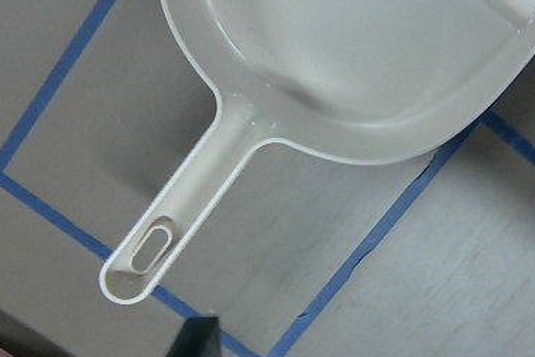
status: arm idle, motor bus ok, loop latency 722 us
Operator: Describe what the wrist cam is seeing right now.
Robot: A pale plastic dustpan-like item with a slotted handle lies on a grey surface, partly cut off at the top of the frame. Strips of blue tape mark out lines on the surface around it. A blurry dark shape, maybe a gripper finger, shows at the bottom edge.
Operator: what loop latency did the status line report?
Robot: The reported loop latency is 722 us.
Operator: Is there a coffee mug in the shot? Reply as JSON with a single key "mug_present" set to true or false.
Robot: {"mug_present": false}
Operator: Does the TCP fall short of the dustpan @ (346, 12) after 40 cm along its heading? Answer yes or no.
Robot: no
Operator: Estimate the left/right move needed to align the gripper with the dustpan @ (346, 12). In cm, please.
Robot: Laterally, the dustpan @ (346, 12) lies away from the gripper tips by 2.5 cm to the left.
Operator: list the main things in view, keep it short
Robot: pale dustpan-like item, blue tape, grey surface
